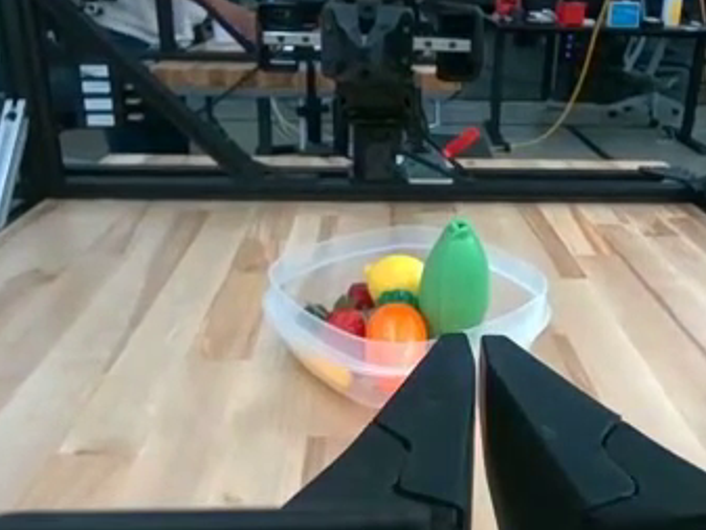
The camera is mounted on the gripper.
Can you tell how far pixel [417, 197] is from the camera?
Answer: 756 millimeters
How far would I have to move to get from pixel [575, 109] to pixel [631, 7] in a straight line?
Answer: 999 millimeters
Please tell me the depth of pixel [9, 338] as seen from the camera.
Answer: 493 millimeters
